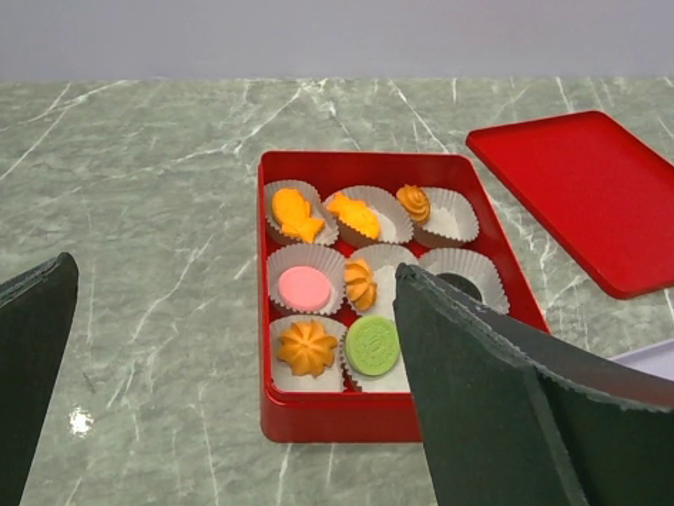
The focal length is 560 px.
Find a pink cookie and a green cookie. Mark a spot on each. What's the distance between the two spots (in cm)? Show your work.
Pink cookie: pixel (304, 285), depth ≈ 47.3 cm
Green cookie: pixel (369, 345), depth ≈ 41.5 cm
Gap across the image ≈ 5.7 cm
Depth gap = 47.3 - 41.5 = 5.8 cm
Straight-line distance = sqrt(gap across the image^2 + depth gap^2) = sqrt(5.7^2 + 5.8^2) = 8.1 cm
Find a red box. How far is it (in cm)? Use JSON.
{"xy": [348, 416], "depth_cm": 35.8}
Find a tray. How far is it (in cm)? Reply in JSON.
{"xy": [630, 217], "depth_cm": 55.9}
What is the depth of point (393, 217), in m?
0.527
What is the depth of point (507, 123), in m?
0.681
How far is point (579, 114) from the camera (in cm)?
68.5
